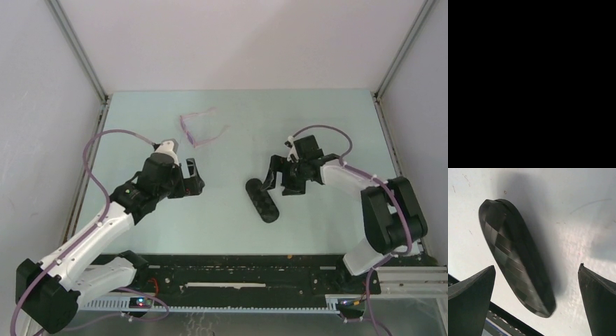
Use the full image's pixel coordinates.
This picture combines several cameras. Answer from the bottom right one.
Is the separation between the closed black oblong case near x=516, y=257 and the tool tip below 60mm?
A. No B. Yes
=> B.
